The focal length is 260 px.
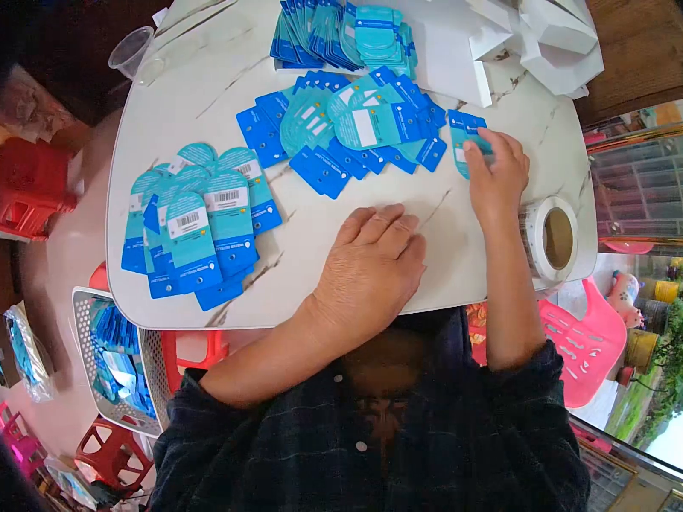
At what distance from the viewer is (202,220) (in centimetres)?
22.2

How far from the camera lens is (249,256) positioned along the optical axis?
235 millimetres

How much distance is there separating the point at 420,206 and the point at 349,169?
0.288ft

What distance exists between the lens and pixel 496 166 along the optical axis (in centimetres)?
24.4

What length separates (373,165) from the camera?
260 millimetres

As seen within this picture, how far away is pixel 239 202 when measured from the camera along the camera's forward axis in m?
0.235

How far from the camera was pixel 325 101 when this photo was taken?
23.6 cm

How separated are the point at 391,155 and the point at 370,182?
0.126 feet

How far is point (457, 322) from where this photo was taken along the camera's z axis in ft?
1.135

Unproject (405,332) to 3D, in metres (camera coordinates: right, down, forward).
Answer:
(0.088, 0.107, 0.349)

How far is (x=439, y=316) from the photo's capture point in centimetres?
36.3

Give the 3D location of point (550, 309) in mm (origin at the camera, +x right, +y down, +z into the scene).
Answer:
(817, 212, 776)

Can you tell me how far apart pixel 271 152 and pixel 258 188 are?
0.038 metres

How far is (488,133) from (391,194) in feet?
0.506

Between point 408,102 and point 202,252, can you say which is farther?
point 408,102

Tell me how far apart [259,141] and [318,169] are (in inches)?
2.68

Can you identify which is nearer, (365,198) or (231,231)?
(231,231)

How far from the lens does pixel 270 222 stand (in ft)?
0.802

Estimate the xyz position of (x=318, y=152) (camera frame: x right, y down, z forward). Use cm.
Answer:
(-2.4, -10.1, 24.4)

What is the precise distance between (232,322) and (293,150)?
0.180 meters
